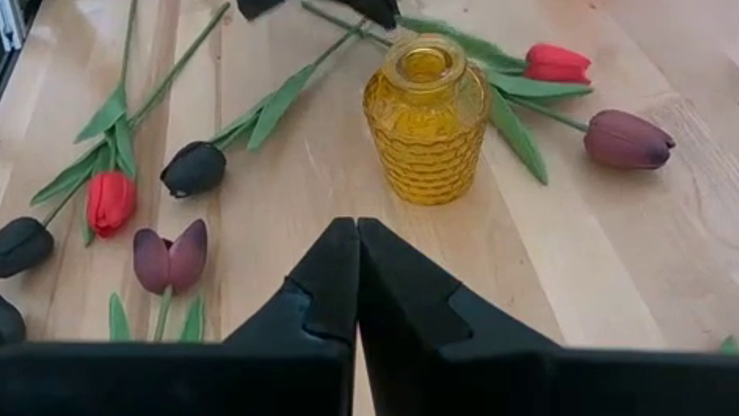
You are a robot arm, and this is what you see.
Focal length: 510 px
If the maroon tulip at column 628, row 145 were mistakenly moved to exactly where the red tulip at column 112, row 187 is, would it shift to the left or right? left
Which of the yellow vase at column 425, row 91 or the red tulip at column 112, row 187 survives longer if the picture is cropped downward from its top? the red tulip
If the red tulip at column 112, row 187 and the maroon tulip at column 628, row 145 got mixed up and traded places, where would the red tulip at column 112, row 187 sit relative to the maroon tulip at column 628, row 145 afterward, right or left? right
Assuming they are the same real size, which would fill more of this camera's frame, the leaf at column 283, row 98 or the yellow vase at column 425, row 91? the yellow vase
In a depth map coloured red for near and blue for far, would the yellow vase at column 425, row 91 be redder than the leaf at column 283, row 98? yes
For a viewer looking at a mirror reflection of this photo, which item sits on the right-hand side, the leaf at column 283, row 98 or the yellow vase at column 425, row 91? the leaf
